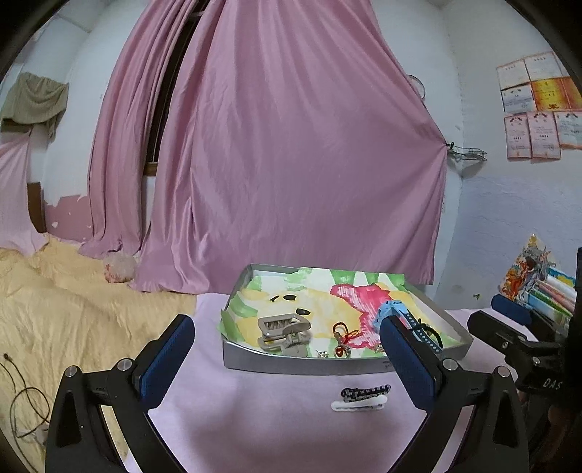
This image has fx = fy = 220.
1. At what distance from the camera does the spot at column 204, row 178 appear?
910 mm.
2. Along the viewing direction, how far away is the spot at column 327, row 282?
431 mm.
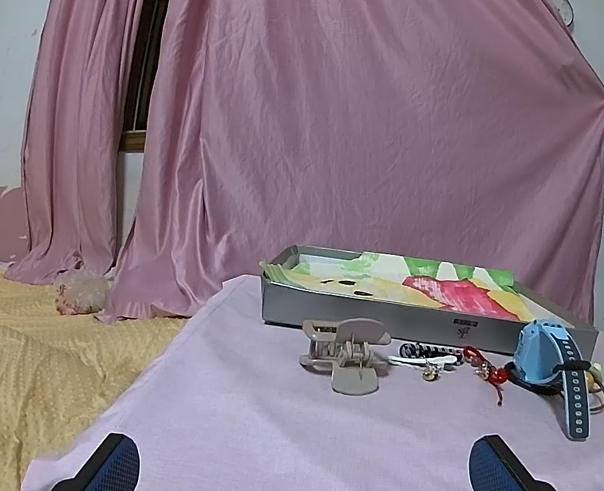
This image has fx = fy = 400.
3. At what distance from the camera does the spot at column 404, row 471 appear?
165 mm.
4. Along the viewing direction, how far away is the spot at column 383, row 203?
1187 mm.
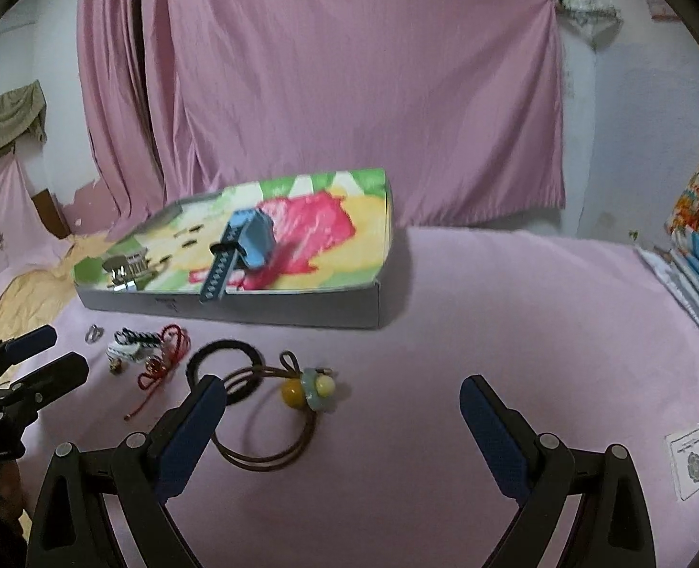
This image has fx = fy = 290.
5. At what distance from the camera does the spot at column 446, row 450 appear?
122 mm.
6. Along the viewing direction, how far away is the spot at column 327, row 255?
272 mm.
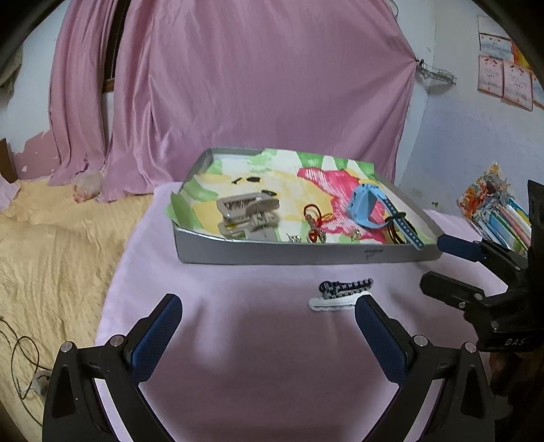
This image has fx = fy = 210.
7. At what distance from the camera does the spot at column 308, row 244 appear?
167 mm.
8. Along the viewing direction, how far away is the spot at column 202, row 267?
173 mm.
